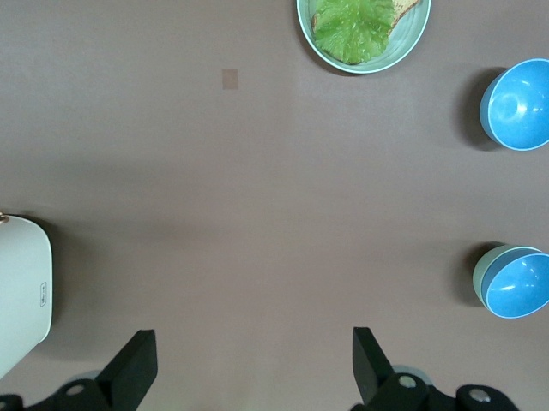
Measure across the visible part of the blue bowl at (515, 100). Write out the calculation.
Physical size ≈ 12.6 cm
Edge pixels: (514, 66), (514, 149)
Apparent size = 149 - 66 = 83 px
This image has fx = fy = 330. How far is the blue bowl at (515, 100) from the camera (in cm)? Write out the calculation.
Depth = focal length · physical size / apparent size = 330 · 12.6 / 83 = 50.1 cm
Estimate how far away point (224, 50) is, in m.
0.500
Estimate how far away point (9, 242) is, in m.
0.469
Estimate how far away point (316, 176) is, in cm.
55.7
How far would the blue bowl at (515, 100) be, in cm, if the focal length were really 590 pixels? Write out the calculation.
Depth = focal length · physical size / apparent size = 590 · 12.6 / 83 = 89.6 cm
